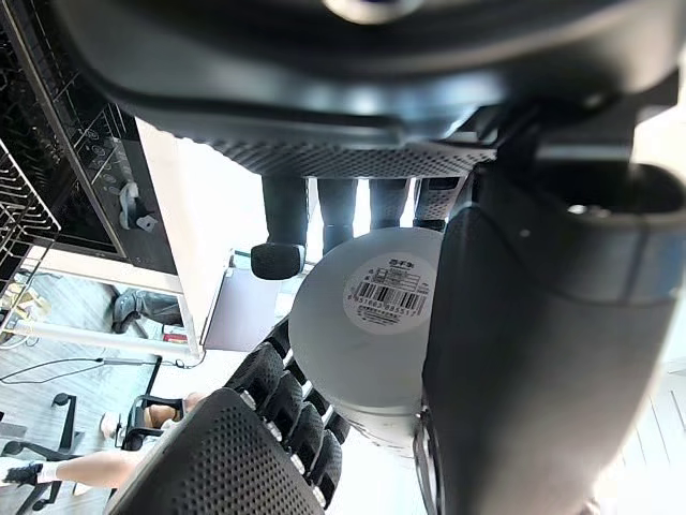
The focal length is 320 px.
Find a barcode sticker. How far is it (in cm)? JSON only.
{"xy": [389, 292], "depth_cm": 10.4}
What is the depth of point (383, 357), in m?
0.10
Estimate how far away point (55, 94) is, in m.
0.36
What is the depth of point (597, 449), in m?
0.05
